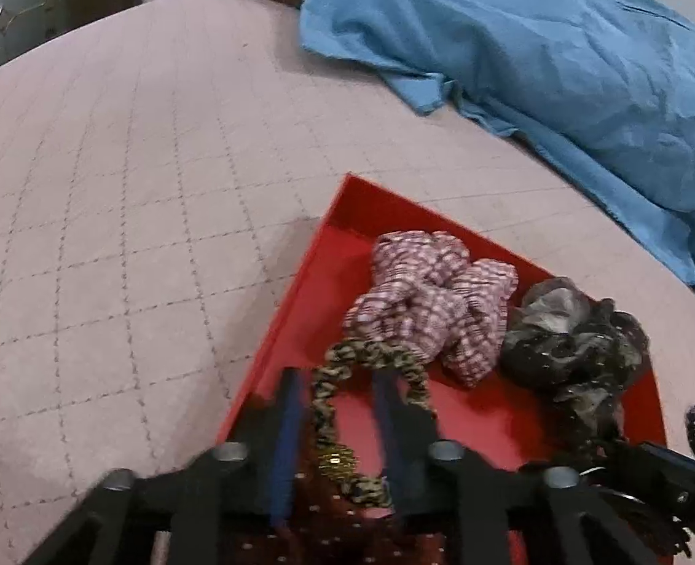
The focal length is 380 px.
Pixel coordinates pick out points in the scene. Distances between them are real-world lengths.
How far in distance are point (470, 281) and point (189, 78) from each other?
29.1 centimetres

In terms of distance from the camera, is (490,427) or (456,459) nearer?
(456,459)

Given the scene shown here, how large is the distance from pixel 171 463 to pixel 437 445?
92mm

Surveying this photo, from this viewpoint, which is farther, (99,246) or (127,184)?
(127,184)

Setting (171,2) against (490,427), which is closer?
(490,427)

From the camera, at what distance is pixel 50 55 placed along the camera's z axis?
0.266m

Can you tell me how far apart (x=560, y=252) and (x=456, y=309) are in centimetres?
19.4

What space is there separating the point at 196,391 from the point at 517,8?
1.822ft

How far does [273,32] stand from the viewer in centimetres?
38.9

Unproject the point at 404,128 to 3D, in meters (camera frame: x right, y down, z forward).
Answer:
(0.053, -0.141, 0.326)

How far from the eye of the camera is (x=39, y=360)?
11.3 cm

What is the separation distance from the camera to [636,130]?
1.180ft

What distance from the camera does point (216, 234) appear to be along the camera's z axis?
0.184m

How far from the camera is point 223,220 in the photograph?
0.191 metres

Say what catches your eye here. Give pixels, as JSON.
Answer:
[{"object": "leopard scrunchie", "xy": [367, 360]}]

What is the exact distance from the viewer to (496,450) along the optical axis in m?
0.153

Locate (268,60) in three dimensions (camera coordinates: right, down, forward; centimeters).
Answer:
(-8.2, -23.2, 34.1)

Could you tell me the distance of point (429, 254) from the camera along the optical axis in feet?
0.556
